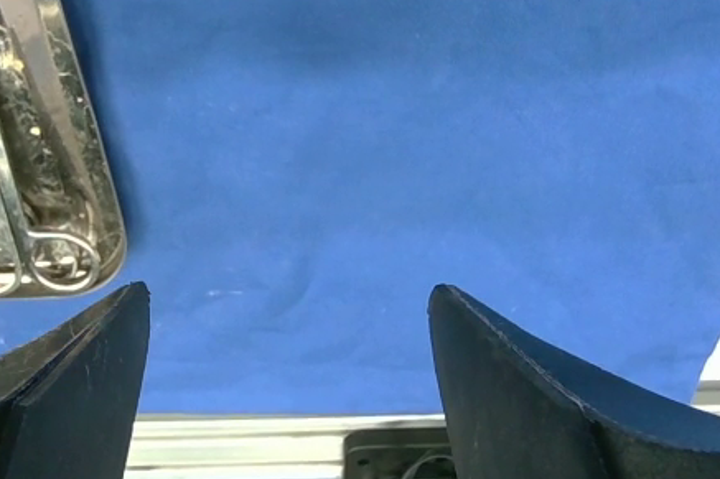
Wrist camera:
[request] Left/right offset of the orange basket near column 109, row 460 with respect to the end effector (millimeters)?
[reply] not in view
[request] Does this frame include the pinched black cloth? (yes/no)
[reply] no
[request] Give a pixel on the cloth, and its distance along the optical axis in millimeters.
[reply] column 414, row 65, 191 millimeters
